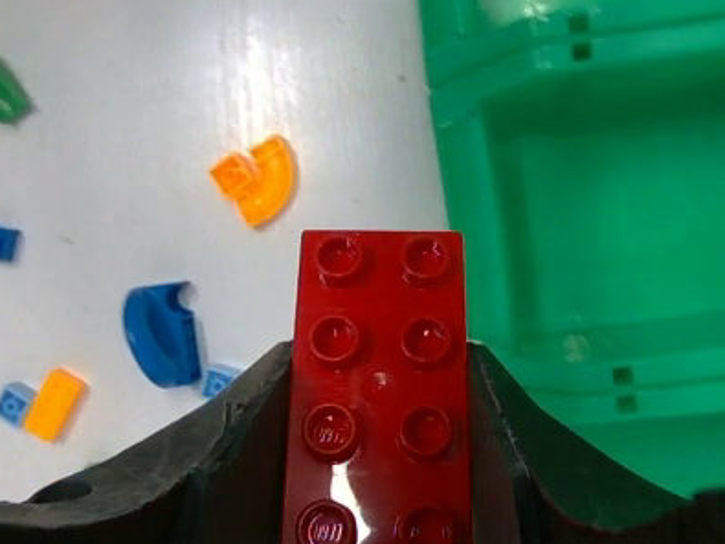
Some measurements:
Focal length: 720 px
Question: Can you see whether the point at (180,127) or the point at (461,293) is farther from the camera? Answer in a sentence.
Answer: It would be the point at (180,127).

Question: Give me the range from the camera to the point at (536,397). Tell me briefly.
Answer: Roughly 0.26 m from the viewpoint.

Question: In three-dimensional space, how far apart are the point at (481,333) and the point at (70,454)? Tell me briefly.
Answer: About 0.22 m apart.

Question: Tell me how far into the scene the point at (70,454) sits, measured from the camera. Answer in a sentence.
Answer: I'd say 0.36 m.

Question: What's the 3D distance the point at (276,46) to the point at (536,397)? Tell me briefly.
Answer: Roughly 0.20 m.

